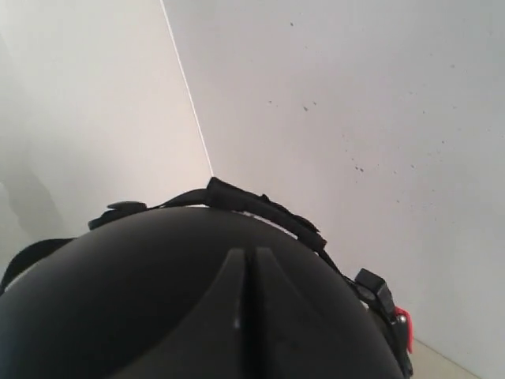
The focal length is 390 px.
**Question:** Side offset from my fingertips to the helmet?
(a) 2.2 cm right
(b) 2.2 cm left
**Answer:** (b)

